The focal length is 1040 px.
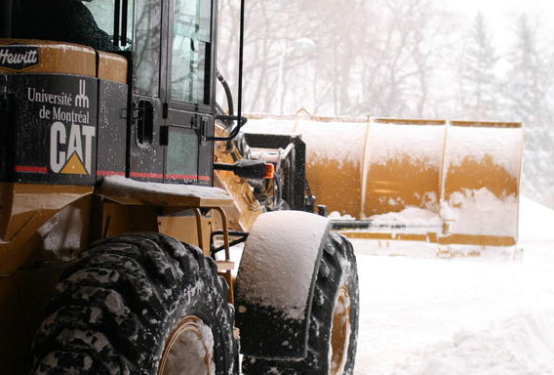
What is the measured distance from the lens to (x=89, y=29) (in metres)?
4.95

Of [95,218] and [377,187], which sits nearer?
[95,218]

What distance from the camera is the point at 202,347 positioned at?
4.77 m

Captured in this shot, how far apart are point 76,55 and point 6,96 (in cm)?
41

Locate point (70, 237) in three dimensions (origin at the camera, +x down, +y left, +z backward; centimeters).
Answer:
(23, 94, -469)

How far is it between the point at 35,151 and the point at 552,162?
49.5m

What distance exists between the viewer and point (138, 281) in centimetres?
419

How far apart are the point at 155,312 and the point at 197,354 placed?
61 centimetres

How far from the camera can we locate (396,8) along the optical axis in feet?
168

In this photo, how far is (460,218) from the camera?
15.8m

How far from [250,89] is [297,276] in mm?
40690

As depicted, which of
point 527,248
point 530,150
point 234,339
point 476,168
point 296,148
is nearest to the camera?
point 234,339

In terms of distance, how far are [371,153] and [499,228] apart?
2.23 m

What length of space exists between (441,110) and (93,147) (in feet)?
162

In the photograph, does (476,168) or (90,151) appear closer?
(90,151)

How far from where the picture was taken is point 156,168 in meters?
5.29

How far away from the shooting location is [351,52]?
48935 mm

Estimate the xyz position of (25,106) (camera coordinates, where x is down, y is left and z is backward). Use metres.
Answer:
(-0.34, 1.06, -4.36)

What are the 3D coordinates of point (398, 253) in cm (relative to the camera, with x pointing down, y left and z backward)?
(98, -180, -1571)

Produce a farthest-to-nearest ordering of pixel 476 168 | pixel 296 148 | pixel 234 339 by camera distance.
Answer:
pixel 476 168, pixel 296 148, pixel 234 339

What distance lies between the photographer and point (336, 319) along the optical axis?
6.87 metres

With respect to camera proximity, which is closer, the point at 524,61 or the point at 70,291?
the point at 70,291

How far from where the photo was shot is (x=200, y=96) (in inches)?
231
